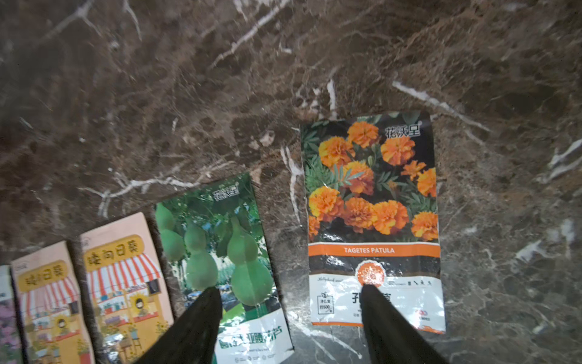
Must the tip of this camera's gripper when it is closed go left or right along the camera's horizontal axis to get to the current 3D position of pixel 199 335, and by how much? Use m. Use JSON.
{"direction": "left", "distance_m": 0.034}

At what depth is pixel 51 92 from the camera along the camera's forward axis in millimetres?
266

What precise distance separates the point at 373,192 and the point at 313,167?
5.7 cm

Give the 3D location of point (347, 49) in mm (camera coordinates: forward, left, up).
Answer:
(188, -53, 113)

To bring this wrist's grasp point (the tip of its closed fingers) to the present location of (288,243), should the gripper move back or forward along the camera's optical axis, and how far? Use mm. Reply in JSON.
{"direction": "forward", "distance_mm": 105}

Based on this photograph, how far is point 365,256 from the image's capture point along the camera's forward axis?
0.593 ft

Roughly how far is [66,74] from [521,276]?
520 millimetres

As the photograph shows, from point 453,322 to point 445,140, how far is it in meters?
0.143

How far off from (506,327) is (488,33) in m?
0.221

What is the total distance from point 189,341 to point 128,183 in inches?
9.35

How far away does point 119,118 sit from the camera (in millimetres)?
243

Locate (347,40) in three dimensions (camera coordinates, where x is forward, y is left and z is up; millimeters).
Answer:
(188, -53, 121)

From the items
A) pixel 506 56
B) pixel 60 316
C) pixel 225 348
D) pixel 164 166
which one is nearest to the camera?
pixel 506 56

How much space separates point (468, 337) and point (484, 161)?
0.448 feet

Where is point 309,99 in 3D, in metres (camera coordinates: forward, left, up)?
(0.196, -0.018, 0.072)

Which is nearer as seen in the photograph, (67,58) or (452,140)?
(452,140)

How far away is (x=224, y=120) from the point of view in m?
0.214

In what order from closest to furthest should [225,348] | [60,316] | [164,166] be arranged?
[225,348]
[164,166]
[60,316]

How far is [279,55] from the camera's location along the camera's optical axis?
202 millimetres

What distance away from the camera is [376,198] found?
18.1cm

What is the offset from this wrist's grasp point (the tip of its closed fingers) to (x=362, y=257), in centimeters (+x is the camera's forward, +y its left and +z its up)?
(8.6, -6.4, -1.3)

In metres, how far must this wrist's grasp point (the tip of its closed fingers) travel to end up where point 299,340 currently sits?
0.139

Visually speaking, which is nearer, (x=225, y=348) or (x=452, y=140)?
(x=452, y=140)

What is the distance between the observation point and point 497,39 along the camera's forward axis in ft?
0.535

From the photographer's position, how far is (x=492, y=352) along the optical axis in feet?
0.540

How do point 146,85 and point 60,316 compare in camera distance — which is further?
point 60,316

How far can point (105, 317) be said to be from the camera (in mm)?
240
